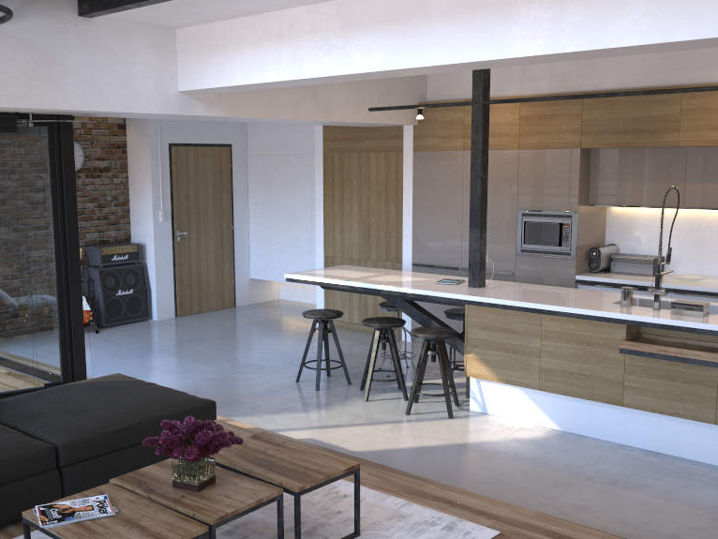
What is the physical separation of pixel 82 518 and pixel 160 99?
12.1 ft

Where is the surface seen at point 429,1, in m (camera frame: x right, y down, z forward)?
(0.39, -1.48, 4.68)

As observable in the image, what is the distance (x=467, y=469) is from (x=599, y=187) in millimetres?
3416

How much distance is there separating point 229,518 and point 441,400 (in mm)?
3667

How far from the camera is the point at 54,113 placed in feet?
19.4

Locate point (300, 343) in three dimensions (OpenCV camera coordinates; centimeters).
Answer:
(-62, 78, 874)

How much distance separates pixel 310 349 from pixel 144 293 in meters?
2.61

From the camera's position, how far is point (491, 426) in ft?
19.7

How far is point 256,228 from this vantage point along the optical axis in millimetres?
10950

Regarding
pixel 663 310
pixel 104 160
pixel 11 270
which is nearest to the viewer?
pixel 663 310

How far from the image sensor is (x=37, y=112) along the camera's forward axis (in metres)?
5.77

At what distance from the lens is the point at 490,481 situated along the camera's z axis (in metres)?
4.98

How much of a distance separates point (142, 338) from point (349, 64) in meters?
4.92

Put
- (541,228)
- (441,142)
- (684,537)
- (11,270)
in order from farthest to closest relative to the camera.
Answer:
1. (441,142)
2. (541,228)
3. (11,270)
4. (684,537)

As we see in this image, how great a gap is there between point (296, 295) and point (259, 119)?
15.3ft

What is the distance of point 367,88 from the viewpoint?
784 cm

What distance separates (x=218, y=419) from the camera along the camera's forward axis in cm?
581

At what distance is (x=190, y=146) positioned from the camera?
10175 millimetres

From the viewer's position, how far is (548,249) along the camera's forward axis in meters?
7.72

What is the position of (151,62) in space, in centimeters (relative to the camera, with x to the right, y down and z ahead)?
(-149, -149, 595)

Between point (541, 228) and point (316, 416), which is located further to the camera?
point (541, 228)

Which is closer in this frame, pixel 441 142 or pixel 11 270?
pixel 11 270

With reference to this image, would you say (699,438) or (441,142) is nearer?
(699,438)
